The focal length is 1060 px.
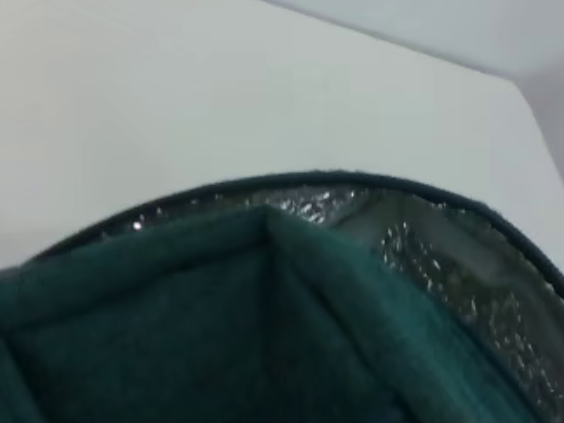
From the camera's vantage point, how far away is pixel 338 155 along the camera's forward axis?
1.955 ft

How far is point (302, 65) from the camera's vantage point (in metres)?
0.605

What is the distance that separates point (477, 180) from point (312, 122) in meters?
0.194

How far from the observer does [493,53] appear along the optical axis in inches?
31.80

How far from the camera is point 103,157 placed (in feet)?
1.425

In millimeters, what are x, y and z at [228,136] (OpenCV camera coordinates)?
(-26, -36, 516)

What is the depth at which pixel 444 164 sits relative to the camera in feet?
2.322

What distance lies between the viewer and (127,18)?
492mm

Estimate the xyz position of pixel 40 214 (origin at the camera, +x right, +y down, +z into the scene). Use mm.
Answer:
(-89, 1, 390)

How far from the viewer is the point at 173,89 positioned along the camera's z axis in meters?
0.495

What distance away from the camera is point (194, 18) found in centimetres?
53.7

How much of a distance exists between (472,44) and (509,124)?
87 mm

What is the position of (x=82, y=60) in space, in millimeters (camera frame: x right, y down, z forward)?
(-84, -64, 451)

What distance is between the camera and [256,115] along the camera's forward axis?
544 mm
